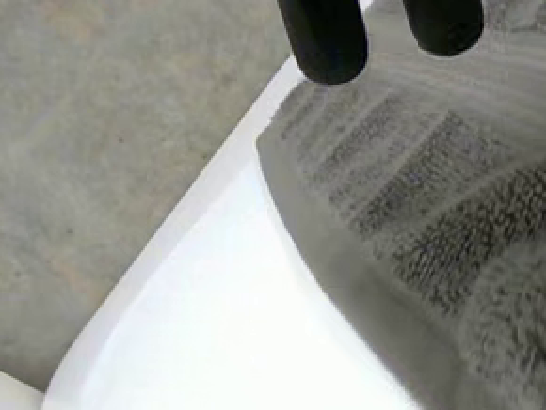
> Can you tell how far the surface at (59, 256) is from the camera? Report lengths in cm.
approx. 62.8 centimetres
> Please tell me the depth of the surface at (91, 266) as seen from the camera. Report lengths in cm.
approx. 63.4 centimetres
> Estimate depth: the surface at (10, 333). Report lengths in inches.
approx. 25.0 inches
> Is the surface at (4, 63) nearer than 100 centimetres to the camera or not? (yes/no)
yes
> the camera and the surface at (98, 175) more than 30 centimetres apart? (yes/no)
yes
